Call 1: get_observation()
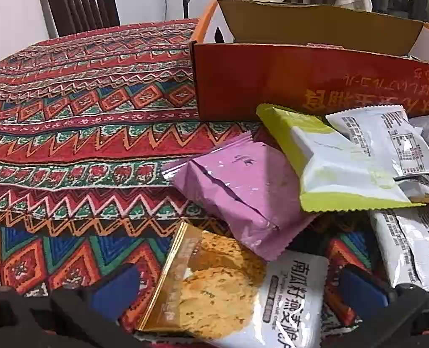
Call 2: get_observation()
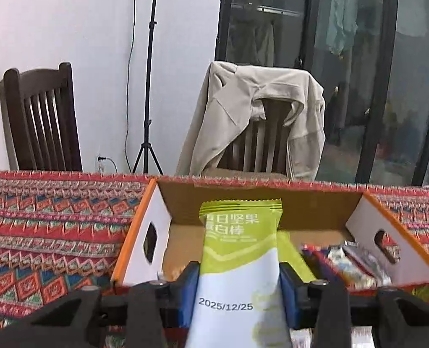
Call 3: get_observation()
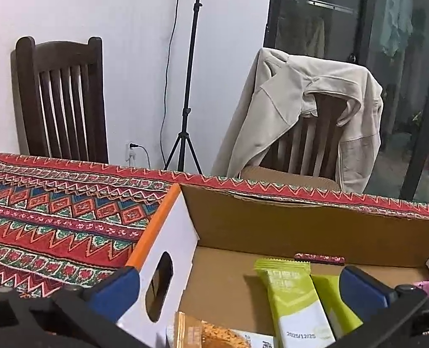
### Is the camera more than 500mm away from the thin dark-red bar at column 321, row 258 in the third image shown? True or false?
false

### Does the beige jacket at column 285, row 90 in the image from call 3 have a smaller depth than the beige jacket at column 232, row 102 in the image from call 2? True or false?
true

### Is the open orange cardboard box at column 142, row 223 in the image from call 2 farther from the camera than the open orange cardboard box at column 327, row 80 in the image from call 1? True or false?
true

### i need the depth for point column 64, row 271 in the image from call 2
~339mm

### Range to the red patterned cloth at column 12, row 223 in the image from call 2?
~424mm

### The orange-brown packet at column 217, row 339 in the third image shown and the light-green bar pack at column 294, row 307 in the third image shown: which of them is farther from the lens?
the light-green bar pack

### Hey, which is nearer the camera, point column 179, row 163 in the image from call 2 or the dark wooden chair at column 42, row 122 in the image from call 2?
the dark wooden chair at column 42, row 122 in the image from call 2

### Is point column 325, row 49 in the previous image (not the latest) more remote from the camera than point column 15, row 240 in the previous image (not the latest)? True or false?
true

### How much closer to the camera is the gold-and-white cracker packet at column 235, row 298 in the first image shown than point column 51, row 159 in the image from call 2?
775mm

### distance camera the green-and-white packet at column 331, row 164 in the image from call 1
~129mm

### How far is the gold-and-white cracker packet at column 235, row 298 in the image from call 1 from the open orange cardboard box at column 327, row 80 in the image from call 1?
~183mm

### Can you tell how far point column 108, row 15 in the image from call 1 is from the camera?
~955mm

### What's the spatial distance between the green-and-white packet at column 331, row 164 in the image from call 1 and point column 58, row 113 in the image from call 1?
~290mm

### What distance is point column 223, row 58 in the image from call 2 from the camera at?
~1872mm

